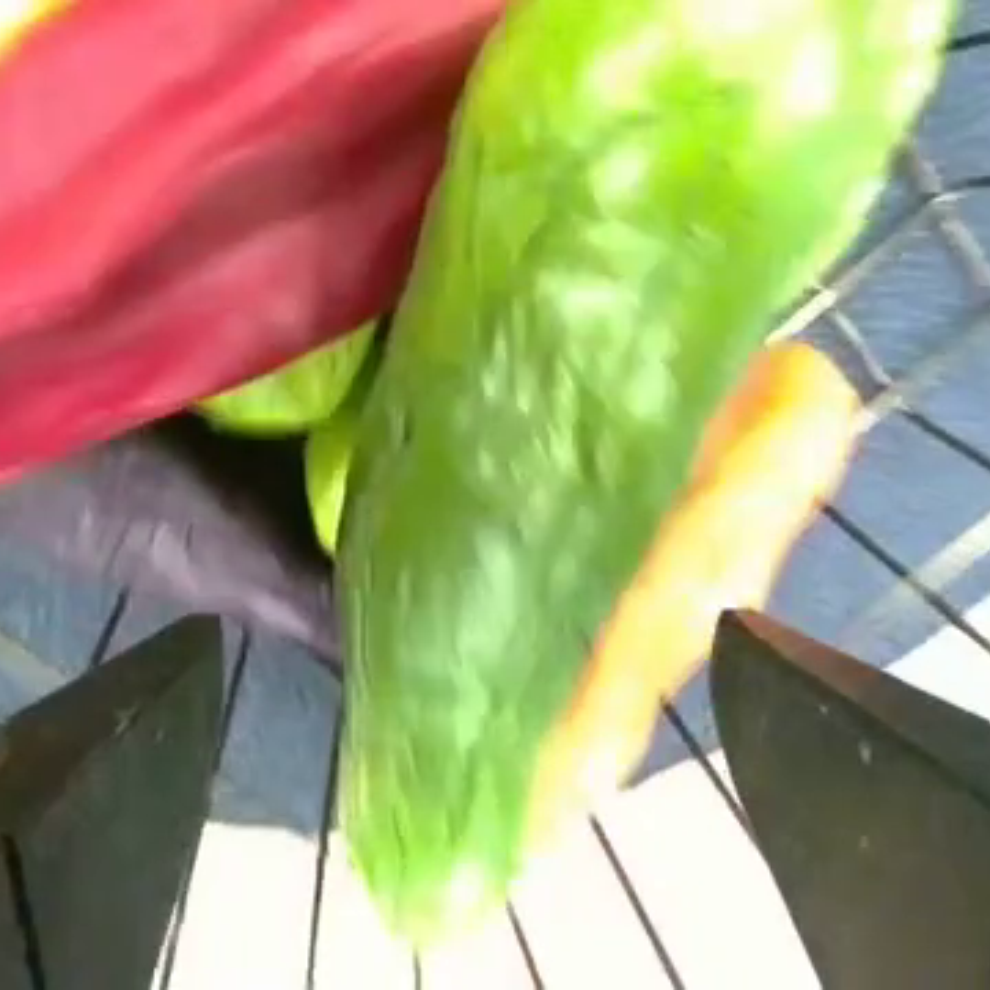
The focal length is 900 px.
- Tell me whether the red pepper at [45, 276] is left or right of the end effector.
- left
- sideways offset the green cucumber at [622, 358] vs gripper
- 0.5in right
